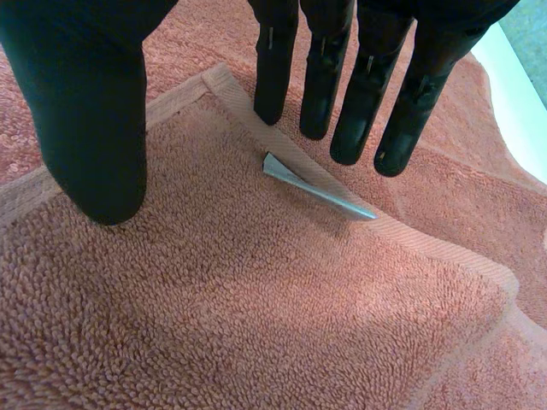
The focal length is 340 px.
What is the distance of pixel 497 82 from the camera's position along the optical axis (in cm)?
47.7

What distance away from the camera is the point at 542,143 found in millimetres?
466

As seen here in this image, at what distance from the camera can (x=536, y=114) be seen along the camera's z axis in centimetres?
51.2

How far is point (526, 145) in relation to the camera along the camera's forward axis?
427mm
